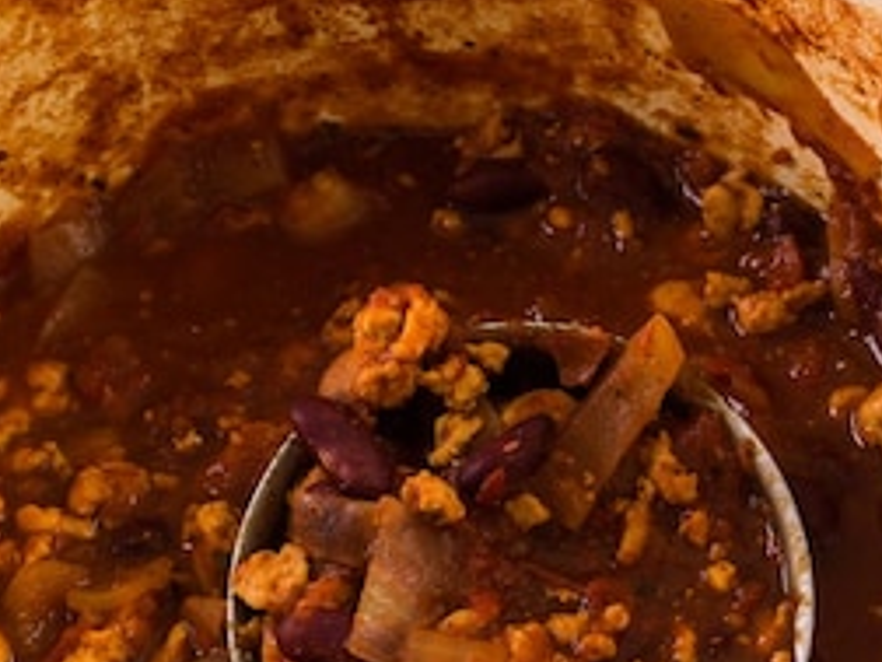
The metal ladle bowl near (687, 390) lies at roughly 722 mm from the camera.
